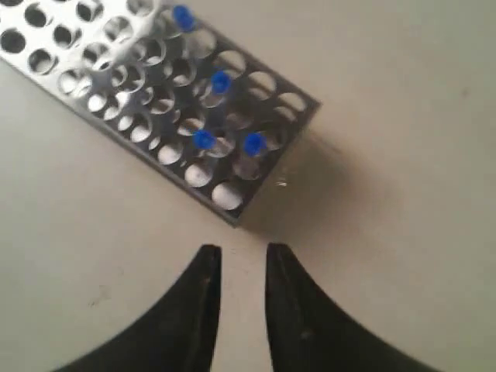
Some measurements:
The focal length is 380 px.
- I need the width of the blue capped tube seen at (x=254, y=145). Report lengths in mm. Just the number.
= 15
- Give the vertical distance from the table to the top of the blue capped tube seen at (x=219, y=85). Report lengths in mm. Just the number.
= 118
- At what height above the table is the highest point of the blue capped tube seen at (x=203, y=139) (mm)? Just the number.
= 121
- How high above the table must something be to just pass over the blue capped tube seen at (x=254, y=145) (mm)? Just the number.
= 121
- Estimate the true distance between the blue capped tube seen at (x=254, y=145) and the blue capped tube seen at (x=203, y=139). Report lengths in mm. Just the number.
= 31
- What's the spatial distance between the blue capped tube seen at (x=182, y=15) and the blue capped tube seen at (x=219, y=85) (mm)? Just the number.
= 49
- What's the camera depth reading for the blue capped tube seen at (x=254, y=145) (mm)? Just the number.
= 235
